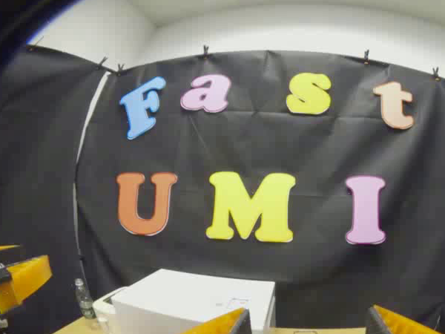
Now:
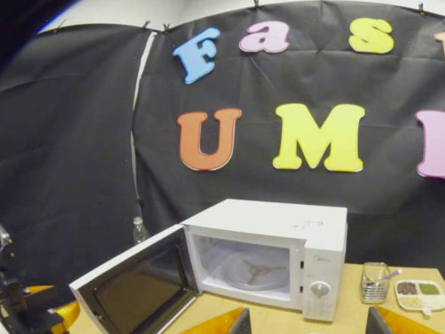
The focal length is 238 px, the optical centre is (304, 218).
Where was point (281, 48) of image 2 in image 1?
[219, 108]
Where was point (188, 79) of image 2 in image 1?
[130, 133]
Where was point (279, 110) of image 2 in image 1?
[213, 178]
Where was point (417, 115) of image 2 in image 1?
[347, 182]
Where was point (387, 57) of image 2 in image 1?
[322, 118]
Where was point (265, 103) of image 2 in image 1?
[200, 169]
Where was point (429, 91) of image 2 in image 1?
[361, 153]
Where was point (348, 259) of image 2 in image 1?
[278, 327]
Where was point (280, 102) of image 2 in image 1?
[214, 169]
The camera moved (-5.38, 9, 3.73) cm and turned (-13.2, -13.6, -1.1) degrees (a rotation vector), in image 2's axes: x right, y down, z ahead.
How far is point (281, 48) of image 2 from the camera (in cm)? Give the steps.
Match in image 1: (219, 108)
Lens distortion: too large to triangulate
Depth ~ 79.1 cm
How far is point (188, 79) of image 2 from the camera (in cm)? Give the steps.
Match in image 1: (130, 133)
Lens distortion: too large to triangulate
Depth ~ 85.3 cm
